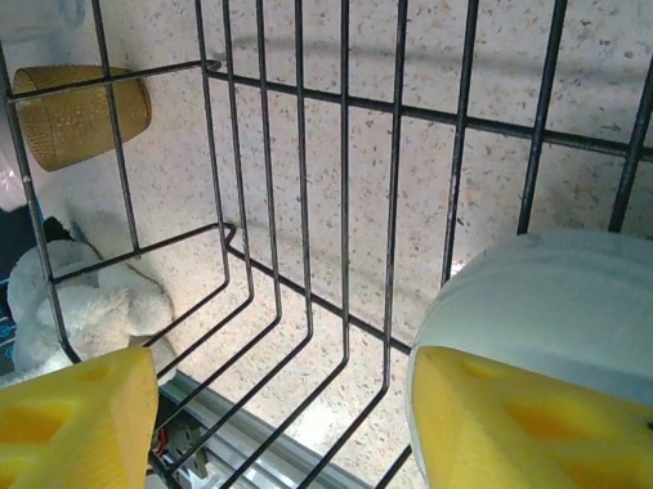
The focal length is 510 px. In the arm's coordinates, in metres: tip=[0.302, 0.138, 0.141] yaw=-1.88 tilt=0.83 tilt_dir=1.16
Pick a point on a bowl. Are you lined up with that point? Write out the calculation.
Bowl: pixel (564, 296)
Spot straight below the gripper: (529, 206)
Gap right in the image ≈ 0.023 m
Gap up in the image ≈ -0.009 m
Image right, in the arm's axes = (cos(yaw), sin(yaw)) = (cos(-1.88), sin(-1.88)) = (-0.304, -0.953)
Image up, in the arm's axes = (-sin(yaw), cos(yaw)) = (0.953, -0.304)
Move = gap right * image right + gap up * image up = 0.023 * (-0.304, -0.953) + (-0.009) * (0.953, -0.304) = (-0.016, -0.019) m
Target = tip + move = (0.302, 0.138) + (-0.016, -0.019) = (0.286, 0.119) m
Length of the move = sqrt((-0.016)^2 + (-0.019)^2) = 0.025 m
Lined up (within 0.02 m)? 0.025 >= 0.02, so no
